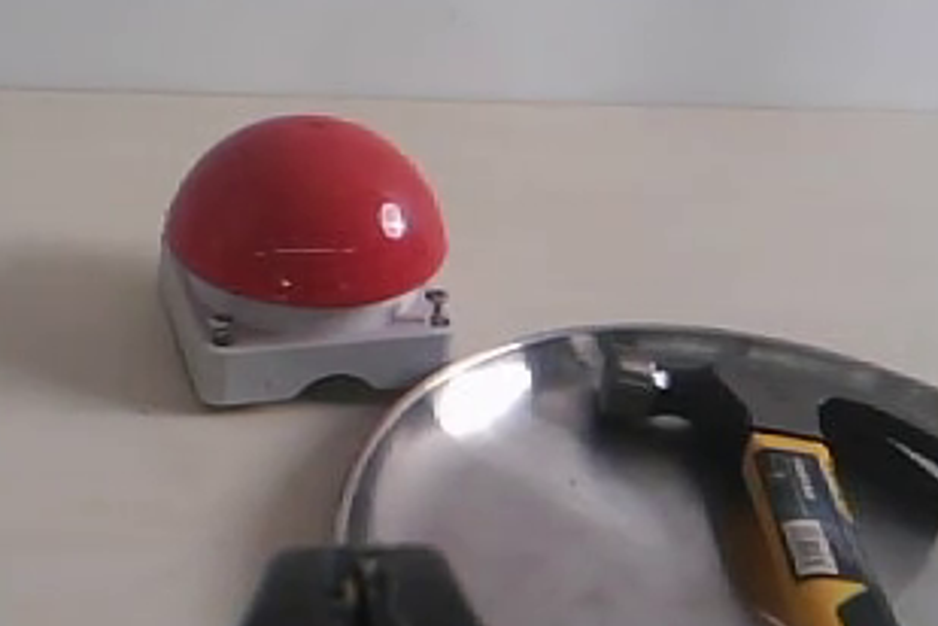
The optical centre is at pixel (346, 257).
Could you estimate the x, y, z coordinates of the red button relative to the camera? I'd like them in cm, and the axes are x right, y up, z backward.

(-1.4, 1.4, -46.1)

